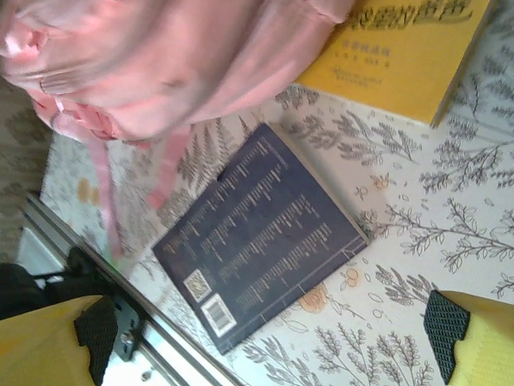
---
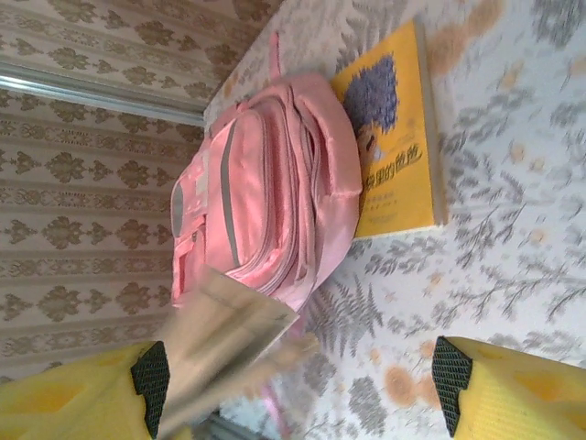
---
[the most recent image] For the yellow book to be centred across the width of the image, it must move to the left.
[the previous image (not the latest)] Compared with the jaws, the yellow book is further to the right in the image.
